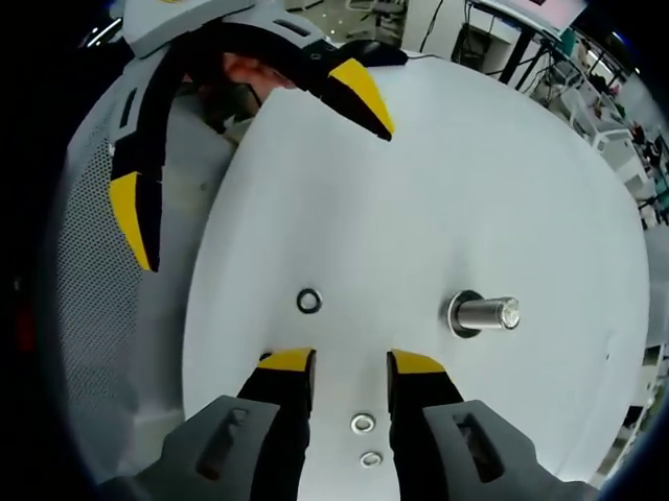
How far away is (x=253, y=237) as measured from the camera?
173 mm

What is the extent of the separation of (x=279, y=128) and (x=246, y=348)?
214 millimetres

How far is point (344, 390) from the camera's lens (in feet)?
0.471

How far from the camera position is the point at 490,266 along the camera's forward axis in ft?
0.534

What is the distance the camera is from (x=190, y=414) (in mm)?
135

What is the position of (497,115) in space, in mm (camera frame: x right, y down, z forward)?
(221, -201, 211)

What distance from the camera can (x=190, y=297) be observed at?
0.162 meters

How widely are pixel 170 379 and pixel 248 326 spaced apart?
12.8 centimetres

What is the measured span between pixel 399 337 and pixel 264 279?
112 millimetres

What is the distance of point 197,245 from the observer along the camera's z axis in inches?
7.14

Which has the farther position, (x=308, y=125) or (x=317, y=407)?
(x=308, y=125)

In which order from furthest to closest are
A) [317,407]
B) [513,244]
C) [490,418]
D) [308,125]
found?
[308,125]
[513,244]
[317,407]
[490,418]

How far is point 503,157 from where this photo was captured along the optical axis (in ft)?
0.630

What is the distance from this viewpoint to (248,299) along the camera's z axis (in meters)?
0.161

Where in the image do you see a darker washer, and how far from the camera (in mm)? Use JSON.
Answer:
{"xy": [308, 301], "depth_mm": 160}

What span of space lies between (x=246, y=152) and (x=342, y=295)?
171 millimetres

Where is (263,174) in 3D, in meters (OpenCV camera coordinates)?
(-0.073, -0.075, 0.188)

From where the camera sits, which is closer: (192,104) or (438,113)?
(192,104)
